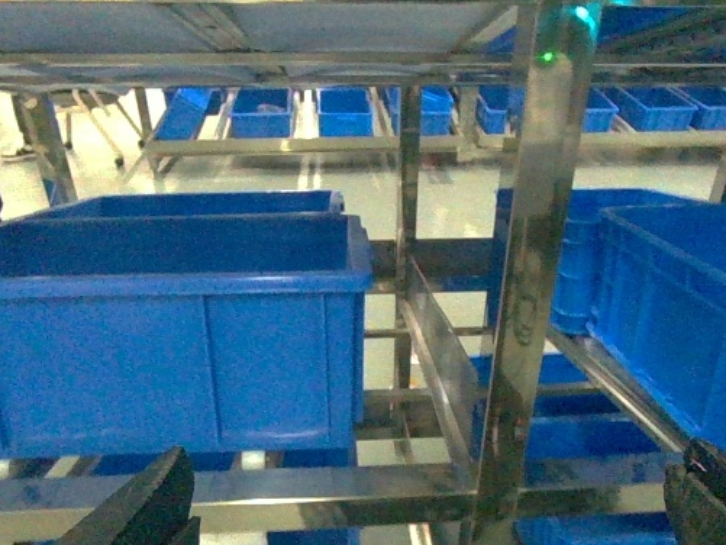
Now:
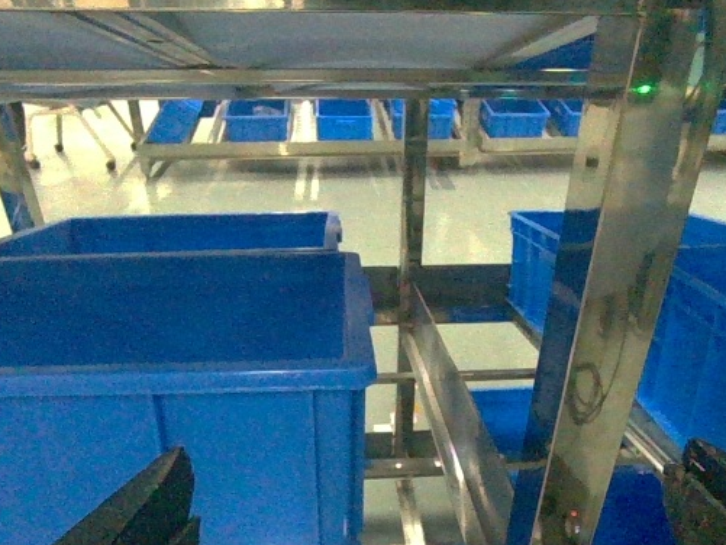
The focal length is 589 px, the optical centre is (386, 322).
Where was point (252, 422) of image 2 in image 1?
[277, 320]
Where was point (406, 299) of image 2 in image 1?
[402, 268]
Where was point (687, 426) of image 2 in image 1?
[633, 353]
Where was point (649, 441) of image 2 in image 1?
[607, 372]
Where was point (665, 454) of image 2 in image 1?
[619, 380]
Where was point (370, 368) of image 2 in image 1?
[367, 275]
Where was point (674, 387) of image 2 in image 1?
[621, 320]
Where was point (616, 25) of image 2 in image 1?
[527, 11]
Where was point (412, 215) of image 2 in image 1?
[406, 197]
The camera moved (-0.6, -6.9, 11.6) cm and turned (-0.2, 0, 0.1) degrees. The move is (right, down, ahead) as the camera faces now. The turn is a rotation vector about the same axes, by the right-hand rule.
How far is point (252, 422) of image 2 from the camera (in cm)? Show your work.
Same point in image 1: (277, 320)
Lens distortion: small
With the camera's turn undone = (277, 320) rotated by (0.2, 0, -0.1) degrees = (277, 318)
Disparity in y = 318 − 422 = -104 px
Pixels from centre = 318 − 322 = -4 px
Depth = (focal length × move down − pixels from centre × move ahead) ÷ disparity = (589 × (-6.9) − (-4) × 11.6) ÷ (-104) = (-4064.1 − (-46.4)) ÷ (-104) = -4017.7 ÷ (-104) = 38.6 cm
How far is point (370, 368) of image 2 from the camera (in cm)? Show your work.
Same point in image 1: (367, 275)
Lens distortion: small
With the camera's turn undone = (367, 275) rotated by (0.2, 0, -0.1) degrees = (367, 273)
Disparity in y = 273 − 368 = -95 px
Pixels from centre = 273 − 322 = -49 px
Depth = (focal length × move down − pixels from centre × move ahead) ÷ disparity = (589 × (-6.9) − (-49) × 11.6) ÷ (-95) = (-4064.1 − (-568.4)) ÷ (-95) = -3495.7 ÷ (-95) = 36.8 cm
